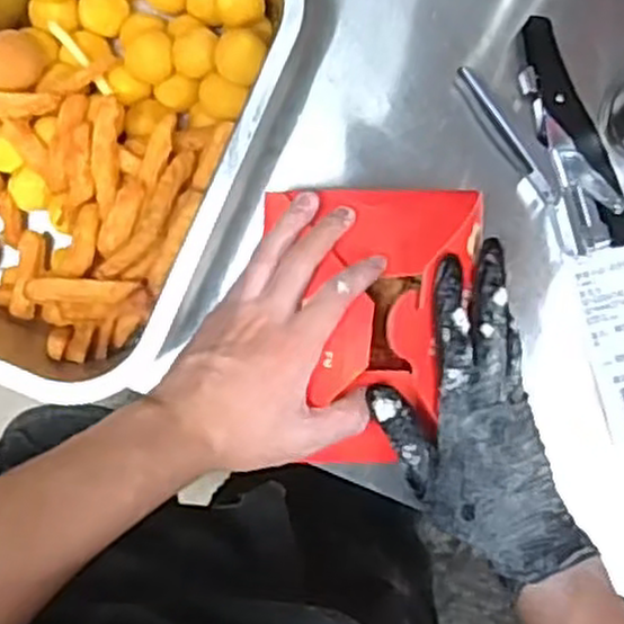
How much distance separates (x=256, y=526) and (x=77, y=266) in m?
0.203

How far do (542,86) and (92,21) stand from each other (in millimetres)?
318

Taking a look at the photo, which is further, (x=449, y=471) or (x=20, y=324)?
(x=20, y=324)

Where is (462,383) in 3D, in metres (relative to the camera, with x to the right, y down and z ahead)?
(0.087, 0.040, 0.497)

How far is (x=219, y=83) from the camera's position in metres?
0.551

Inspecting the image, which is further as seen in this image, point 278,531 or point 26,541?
point 278,531

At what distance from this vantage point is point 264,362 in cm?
49.4

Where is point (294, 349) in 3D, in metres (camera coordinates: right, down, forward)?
(-0.010, 0.020, 0.493)

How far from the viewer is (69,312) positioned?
56.7 centimetres

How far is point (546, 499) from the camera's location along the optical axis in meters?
0.502

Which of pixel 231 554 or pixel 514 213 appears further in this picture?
pixel 514 213

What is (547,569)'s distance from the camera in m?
0.482

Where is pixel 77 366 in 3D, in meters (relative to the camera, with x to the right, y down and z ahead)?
(-0.151, 0.034, 0.560)

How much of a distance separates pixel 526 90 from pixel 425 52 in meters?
0.523

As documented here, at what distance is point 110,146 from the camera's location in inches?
21.72

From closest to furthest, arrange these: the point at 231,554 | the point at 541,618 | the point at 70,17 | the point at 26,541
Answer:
1. the point at 26,541
2. the point at 541,618
3. the point at 231,554
4. the point at 70,17

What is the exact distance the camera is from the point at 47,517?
0.392 metres

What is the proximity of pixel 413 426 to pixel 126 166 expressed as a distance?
9.96 inches

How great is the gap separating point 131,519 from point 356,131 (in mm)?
806

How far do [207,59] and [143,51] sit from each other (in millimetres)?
45

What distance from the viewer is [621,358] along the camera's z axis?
1.989ft

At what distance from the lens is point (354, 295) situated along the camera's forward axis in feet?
1.622

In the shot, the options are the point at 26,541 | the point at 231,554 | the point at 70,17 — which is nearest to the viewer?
the point at 26,541
